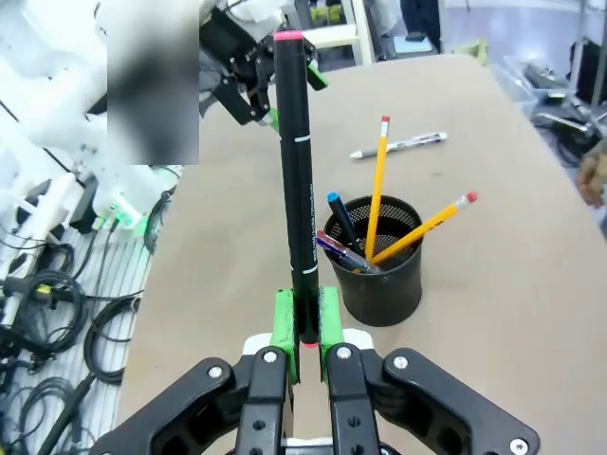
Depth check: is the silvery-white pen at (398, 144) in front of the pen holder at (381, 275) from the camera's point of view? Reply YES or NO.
NO

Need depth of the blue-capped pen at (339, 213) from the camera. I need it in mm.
271 mm, roughly.

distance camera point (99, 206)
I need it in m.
Looks like 0.714 m.

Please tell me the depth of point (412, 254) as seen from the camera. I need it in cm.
It's roughly 28.3 cm from the lens.

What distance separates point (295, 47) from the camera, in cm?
Roughly 8.9 cm.

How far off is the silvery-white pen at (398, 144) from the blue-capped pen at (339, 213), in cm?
Around 24.4 cm.

